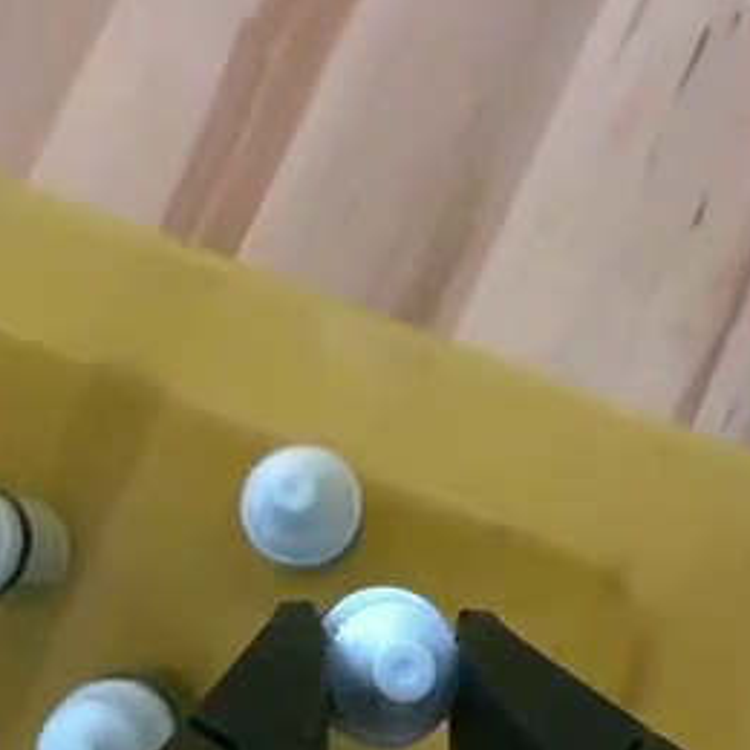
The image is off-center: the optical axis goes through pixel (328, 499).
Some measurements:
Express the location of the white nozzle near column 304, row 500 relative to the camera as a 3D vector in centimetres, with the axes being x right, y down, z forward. (-0.3, 0.0, 12.3)
